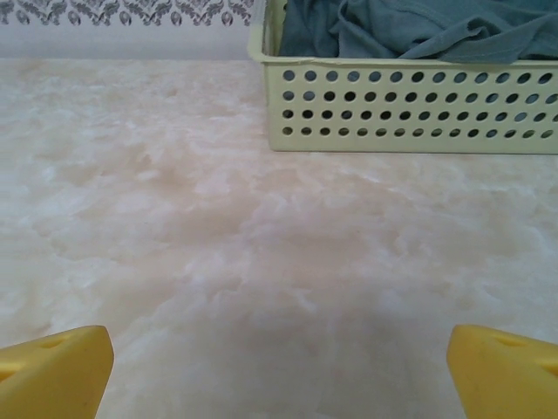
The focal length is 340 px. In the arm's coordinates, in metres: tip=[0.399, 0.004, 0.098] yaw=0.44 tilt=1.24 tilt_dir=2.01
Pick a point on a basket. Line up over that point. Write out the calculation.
Basket: at (410, 113)
Where the gripper would land: below the picture
Gap right in the picture ≈ 0.101 m
Gap up in the picture ≈ 0.198 m
Picture right, in the arm's axes = (cos(yaw), sin(yaw)) = (cos(0.44), sin(0.44)) = (0.905, 0.426)
Picture up, in the arm's axes = (-sin(yaw), cos(yaw)) = (-0.426, 0.905)
Move = gap right · picture right + gap up · picture up = 0.101 · (0.905, 0.426) + 0.198 · (-0.426, 0.905) = (0.007, 0.222) m
Target = tip + move = (0.399, 0.004) + (0.007, 0.222) = (0.406, 0.226) m
Distance to move = √(0.007² + 0.222²) = 0.222 m
Lined up before moving (within 0.02 m)? 0.222 ≥ 0.02, so no
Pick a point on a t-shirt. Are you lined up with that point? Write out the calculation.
T-shirt: at (410, 26)
Where the gripper would land: below the picture
Gap right in the picture ≈ 0.089 m
Gap up in the picture ≈ 0.210 m
Picture right, in the arm's axes = (cos(yaw), sin(yaw)) = (cos(0.44), sin(0.44)) = (0.905, 0.426)
Picture up, in the arm's axes = (-sin(yaw), cos(yaw)) = (-0.426, 0.905)
Move = gap right · picture right + gap up · picture up = 0.089 · (0.905, 0.426) + 0.210 · (-0.426, 0.905) = (-0.009, 0.228) m
Target = tip + move = (0.399, 0.004) + (-0.009, 0.228) = (0.390, 0.232) m
Distance to move = √((-0.009)² + 0.228²) = 0.228 m
Lined up (within 0.02 m)? 0.228 ≥ 0.02, so no
